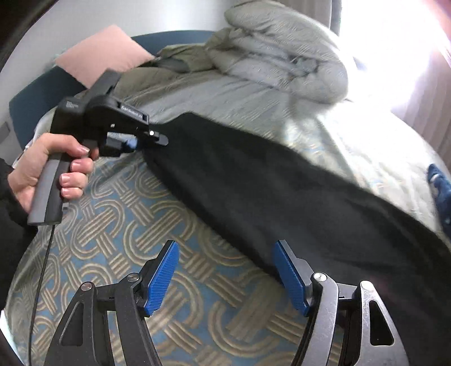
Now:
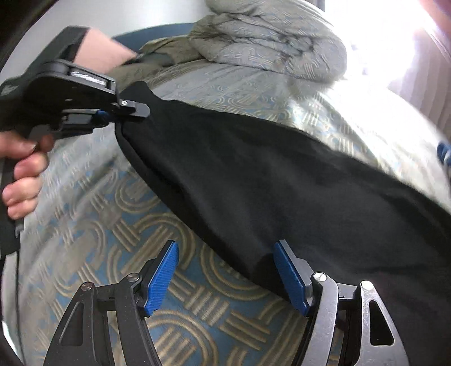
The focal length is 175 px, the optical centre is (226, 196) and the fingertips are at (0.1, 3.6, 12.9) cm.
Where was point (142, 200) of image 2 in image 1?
[158, 189]
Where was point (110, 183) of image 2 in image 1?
[131, 174]
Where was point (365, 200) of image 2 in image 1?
[341, 209]
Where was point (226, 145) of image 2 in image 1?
[228, 154]
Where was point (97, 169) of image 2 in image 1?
[118, 161]
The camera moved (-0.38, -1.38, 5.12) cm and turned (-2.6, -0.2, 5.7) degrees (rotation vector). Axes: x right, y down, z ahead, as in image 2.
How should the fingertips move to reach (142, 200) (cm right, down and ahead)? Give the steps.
Match in image 1: (158, 189)
Lens distortion: too large to triangulate
Depth: about 16.1 cm
Right of the camera: about -8.4 cm
Down from the camera: about 0.3 cm
From the fingertips = (right, down, depth) - fingertips = (-8.4, 0.3, 16.1) - (0.1, 3.6, 12.9) = (-8.5, -3.3, 3.2) cm
Between the fingers? no
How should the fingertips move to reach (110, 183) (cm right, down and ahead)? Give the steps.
Match in image 1: (131, 174)
Lens distortion: too large to triangulate
Depth: about 17.7 cm
Right of the camera: about -14.0 cm
Down from the camera: about -1.7 cm
From the fingertips = (right, down, depth) - fingertips = (-14.0, -1.7, 17.7) - (0.1, 3.6, 12.9) = (-14.1, -5.3, 4.8) cm
Between the fingers? no
